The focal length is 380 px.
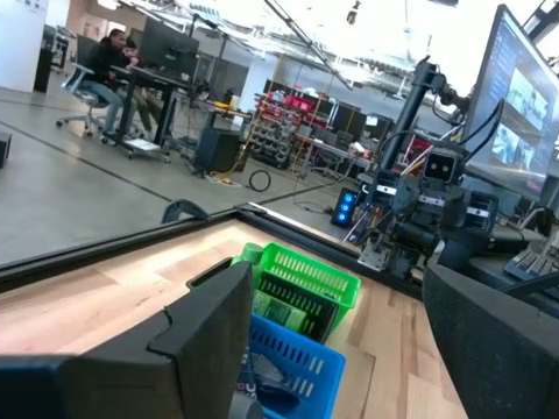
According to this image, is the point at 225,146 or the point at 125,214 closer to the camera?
the point at 125,214

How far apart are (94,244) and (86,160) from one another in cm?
236.3

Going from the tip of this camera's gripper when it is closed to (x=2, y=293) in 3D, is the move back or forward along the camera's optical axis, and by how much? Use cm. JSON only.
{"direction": "forward", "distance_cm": 22.2}

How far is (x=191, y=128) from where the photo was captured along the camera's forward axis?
3415 millimetres

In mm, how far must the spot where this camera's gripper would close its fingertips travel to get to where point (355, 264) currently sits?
577

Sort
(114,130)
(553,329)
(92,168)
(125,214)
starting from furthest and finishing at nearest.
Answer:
(114,130)
(92,168)
(125,214)
(553,329)

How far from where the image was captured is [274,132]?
3706 millimetres

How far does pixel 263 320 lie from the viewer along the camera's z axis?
0.33m

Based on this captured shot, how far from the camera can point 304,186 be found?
3.46m

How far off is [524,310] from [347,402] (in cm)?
31.6

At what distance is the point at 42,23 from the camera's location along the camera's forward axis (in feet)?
10.62

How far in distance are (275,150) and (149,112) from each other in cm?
122.8

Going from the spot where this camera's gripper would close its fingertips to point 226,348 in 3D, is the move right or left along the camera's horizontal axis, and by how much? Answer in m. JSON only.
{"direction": "left", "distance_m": 0.029}

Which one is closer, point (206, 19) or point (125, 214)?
point (125, 214)

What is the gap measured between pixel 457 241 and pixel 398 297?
0.33 meters

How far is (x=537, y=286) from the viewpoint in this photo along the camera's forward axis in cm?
60.7

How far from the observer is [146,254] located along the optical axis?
47.5cm

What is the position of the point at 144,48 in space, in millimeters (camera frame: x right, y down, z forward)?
(-940, -1133, 2712)

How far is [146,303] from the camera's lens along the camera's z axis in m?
0.38

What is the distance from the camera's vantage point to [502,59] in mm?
820

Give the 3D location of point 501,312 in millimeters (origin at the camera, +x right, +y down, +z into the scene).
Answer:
(44, 20, 71)

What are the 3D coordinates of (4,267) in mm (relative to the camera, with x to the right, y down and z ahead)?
(-249, 52, 356)

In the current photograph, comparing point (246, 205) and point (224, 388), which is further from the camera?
point (246, 205)

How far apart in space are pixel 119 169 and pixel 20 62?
1.64 m

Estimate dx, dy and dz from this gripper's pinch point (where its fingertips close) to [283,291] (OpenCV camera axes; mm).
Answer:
(-12, 72, 317)

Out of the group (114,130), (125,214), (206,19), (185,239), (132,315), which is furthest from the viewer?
(206,19)

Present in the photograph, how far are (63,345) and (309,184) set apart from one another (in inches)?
131.47
